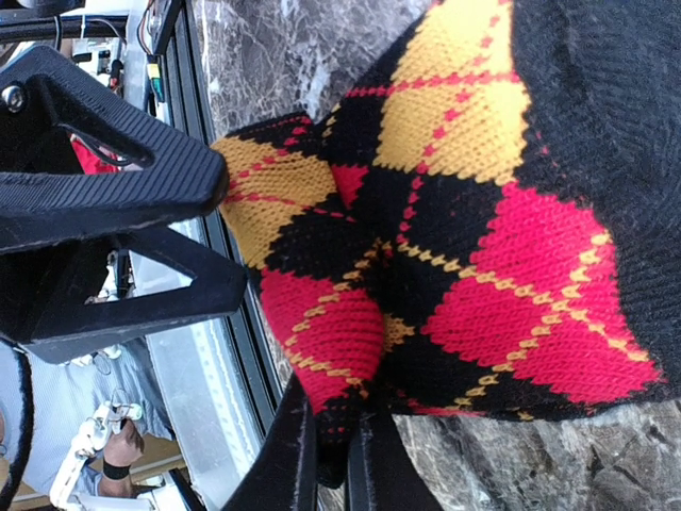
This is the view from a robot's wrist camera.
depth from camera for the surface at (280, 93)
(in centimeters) 12.1 cm or so.
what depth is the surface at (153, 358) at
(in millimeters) Around 532 mm.
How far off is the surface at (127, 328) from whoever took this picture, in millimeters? The camera is 92 mm from the surface at (127, 328).
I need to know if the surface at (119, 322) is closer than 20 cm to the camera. yes
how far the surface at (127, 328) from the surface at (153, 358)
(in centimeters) roughly 51.7 cm
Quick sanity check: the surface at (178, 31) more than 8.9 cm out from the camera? yes
